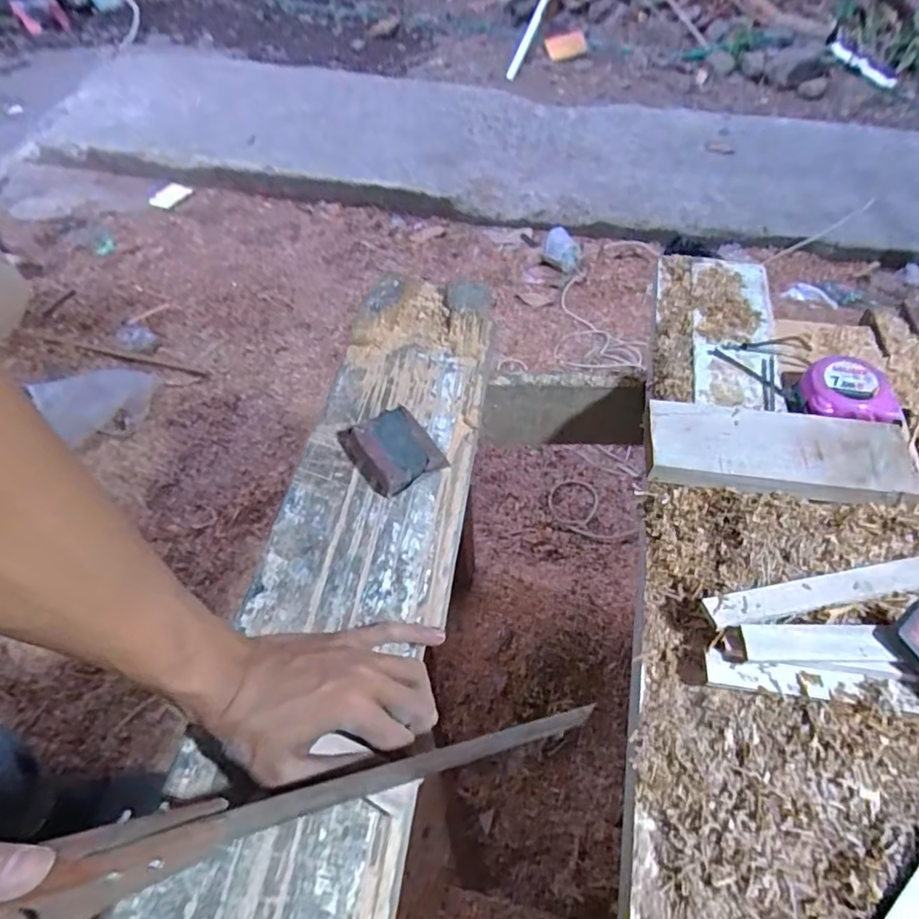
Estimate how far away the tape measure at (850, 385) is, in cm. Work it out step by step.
Opposite edges: (797, 386), (897, 397)
Actual size ≈ 9.7 cm
Size in the image = sqrt((897 - 797)^2 + (397 - 386)^2) = 101 px
Focal length ≈ 560 px
Distance = focal length * actual size / size in the image = 560 * 9.7 / 101 = 53.8 cm
